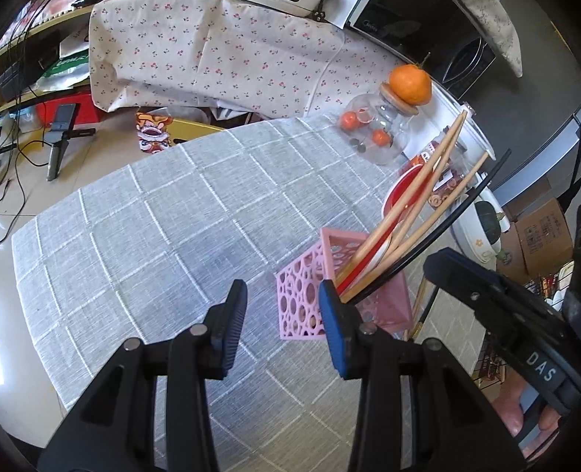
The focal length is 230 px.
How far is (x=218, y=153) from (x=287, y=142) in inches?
4.23

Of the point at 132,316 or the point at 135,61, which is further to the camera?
the point at 135,61

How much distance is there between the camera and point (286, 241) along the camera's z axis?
0.811ft

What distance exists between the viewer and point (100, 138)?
446mm

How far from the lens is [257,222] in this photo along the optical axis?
243 millimetres

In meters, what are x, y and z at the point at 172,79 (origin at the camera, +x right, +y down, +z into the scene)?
(-0.258, -0.345, 0.364)

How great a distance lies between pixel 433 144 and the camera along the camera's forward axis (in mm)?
319

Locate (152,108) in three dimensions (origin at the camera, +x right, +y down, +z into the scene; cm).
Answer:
(-32.1, -29.6, 39.9)

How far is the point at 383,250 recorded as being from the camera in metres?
0.156

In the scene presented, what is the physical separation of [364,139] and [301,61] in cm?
24.8

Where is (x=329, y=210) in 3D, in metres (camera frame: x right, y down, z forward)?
(0.050, -0.033, 0.290)

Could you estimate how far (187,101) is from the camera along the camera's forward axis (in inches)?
16.69

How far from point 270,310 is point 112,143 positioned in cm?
63.7

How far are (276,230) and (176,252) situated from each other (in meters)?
0.108

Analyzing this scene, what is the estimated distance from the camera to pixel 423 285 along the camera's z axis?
1.004 ft

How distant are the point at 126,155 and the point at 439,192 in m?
0.758

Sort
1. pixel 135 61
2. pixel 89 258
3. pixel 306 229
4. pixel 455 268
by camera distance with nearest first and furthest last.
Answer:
pixel 455 268, pixel 89 258, pixel 306 229, pixel 135 61

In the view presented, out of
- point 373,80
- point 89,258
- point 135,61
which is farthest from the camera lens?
point 373,80

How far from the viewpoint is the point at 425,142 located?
1.229 ft

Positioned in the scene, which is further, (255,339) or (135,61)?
(135,61)

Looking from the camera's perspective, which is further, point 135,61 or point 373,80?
point 373,80

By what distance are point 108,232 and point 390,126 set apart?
1.443 ft

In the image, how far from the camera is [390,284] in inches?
6.51
